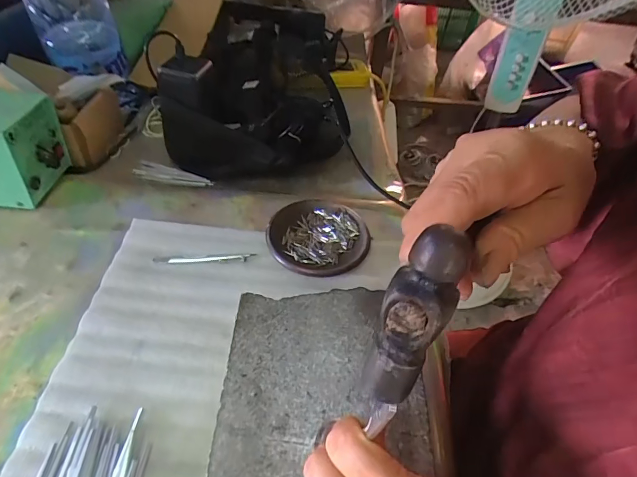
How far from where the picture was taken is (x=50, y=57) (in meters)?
0.57

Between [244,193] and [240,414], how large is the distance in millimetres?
308

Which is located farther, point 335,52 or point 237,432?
point 335,52

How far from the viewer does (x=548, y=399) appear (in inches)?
9.52

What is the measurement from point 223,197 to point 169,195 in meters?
0.07

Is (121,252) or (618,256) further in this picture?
(121,252)

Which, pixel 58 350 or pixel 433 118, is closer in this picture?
pixel 58 350

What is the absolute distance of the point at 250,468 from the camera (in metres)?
0.26

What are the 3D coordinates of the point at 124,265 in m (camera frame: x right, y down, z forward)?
(-0.205, 0.028, 0.428)

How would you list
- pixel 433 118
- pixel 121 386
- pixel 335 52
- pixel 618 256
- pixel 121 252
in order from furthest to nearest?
pixel 433 118 → pixel 335 52 → pixel 121 252 → pixel 121 386 → pixel 618 256

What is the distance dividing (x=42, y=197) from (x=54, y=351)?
213mm

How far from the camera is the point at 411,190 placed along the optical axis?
138.3cm

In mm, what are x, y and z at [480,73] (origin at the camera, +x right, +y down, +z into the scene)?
(624, -637, 1563)

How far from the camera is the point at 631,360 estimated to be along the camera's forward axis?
21.0cm

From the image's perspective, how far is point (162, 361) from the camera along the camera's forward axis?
36.2 cm

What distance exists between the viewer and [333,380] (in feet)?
1.01

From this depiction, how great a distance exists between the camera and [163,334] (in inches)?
14.92

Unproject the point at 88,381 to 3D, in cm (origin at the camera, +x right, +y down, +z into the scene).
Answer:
(-19.4, 12.2, 34.3)

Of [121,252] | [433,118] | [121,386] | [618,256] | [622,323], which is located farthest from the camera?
[433,118]

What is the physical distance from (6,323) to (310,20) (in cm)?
71.6

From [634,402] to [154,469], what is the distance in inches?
12.29

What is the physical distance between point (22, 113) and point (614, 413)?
58.4 cm

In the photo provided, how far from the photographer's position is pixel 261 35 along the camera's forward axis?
25.79 inches
